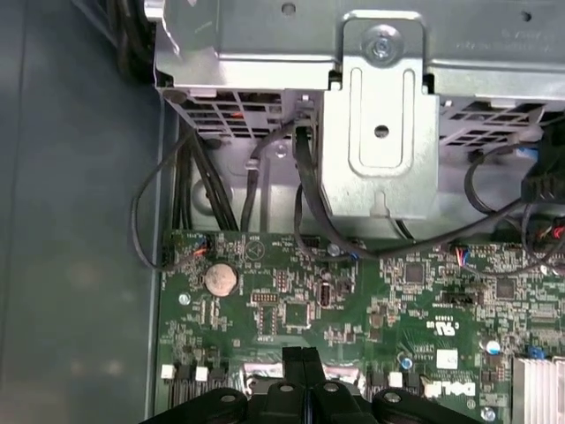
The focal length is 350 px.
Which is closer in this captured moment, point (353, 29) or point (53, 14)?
point (53, 14)

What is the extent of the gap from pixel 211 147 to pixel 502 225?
20.5cm

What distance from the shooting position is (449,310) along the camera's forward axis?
0.22 meters

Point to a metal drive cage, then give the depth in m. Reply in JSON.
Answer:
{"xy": [379, 116], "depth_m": 0.145}

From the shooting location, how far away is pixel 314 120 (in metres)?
0.16

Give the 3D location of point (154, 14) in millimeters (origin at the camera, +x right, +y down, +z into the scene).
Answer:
(-33, -53, 91)

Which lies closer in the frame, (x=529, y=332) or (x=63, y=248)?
(x=63, y=248)

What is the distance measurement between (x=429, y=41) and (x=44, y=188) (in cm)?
15.7

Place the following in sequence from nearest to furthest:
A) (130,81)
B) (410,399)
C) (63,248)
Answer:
(410,399)
(63,248)
(130,81)

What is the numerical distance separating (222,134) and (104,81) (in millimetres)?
86

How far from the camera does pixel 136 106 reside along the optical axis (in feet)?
0.61

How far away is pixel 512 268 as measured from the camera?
8.71 inches

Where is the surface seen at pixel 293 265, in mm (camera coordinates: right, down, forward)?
(8, 32, 225)

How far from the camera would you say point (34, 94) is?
10.5cm

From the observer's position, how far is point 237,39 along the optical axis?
0.15m

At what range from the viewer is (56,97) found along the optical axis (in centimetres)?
11.7

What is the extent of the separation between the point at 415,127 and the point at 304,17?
0.07 m

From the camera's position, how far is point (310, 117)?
0.17 m
